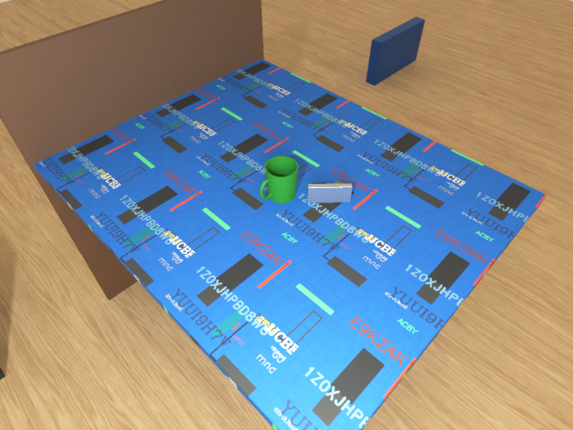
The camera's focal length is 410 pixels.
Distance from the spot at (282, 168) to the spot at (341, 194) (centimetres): 17.4 centimeters
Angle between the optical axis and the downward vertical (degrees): 43 deg
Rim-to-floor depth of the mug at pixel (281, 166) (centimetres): 9.0 centimeters
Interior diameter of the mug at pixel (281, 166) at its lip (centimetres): 8.0 centimeters
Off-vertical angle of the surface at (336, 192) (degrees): 0 deg
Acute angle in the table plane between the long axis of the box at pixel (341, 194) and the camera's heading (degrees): 89 deg
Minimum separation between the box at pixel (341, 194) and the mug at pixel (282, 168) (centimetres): 3.2 centimeters
